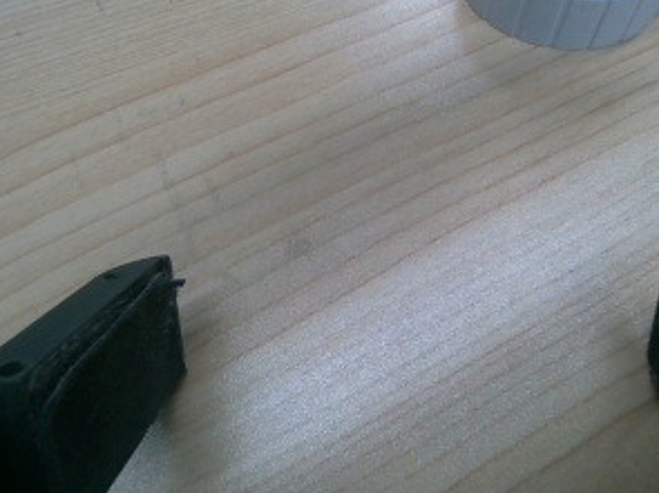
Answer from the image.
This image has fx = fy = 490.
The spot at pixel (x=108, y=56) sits 136 millimetres from the camera.
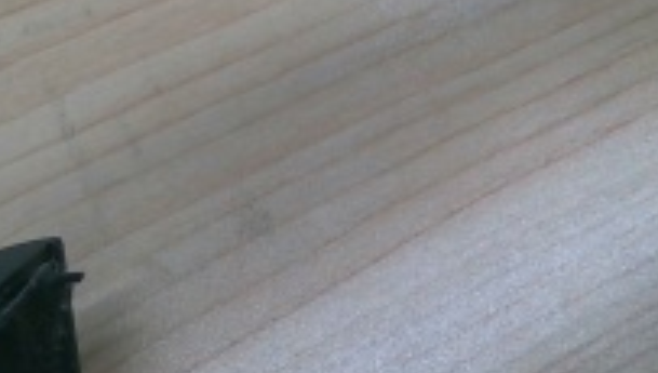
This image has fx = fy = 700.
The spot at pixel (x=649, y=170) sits 109 millimetres from the camera.
